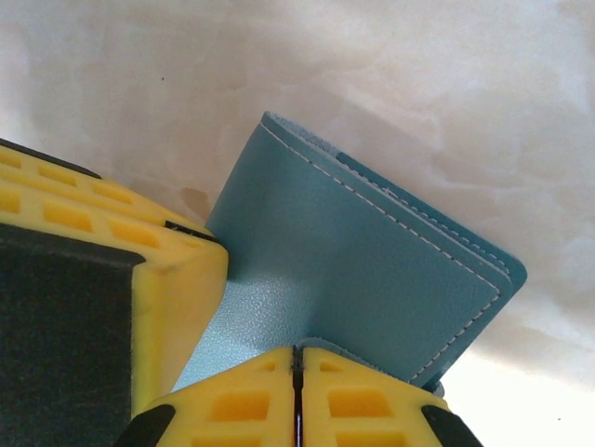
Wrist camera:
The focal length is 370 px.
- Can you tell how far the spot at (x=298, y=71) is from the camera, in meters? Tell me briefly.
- The distance from the camera to the spot at (x=298, y=71) is 0.099 meters.
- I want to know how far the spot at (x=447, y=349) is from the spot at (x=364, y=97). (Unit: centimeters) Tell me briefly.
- The estimated distance from the spot at (x=364, y=97) to the spot at (x=447, y=349) is 6.7 centimeters.
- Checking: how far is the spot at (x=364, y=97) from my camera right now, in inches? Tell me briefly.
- The camera sees the spot at (x=364, y=97) at a depth of 3.8 inches.
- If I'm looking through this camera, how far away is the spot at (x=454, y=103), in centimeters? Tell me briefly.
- The spot at (x=454, y=103) lies at roughly 9.2 centimeters from the camera.
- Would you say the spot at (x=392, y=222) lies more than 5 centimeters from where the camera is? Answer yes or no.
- yes
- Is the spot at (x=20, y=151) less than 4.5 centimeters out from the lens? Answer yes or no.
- no
